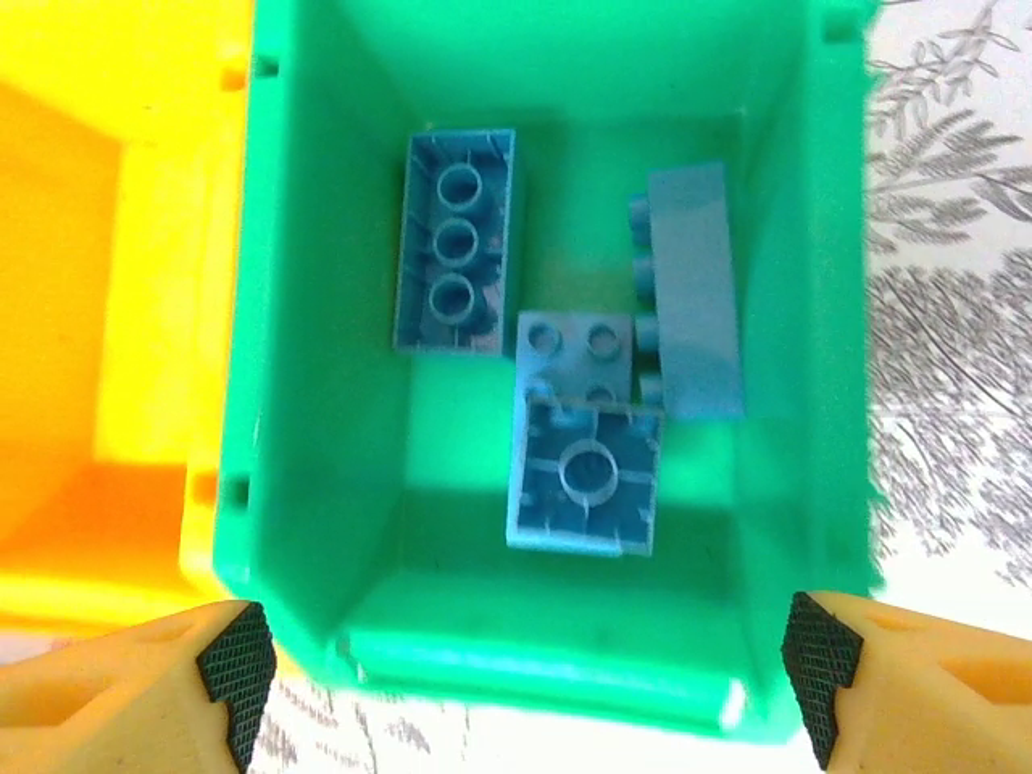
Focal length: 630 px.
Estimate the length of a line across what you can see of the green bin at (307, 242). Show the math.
Real size ≈ 12.0 cm
Opposite edges: (229, 371), (866, 371)
Size in pixels = 866 - 229 = 637 px
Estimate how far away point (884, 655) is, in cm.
7.1
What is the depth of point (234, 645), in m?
0.08
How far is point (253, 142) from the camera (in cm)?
13.0
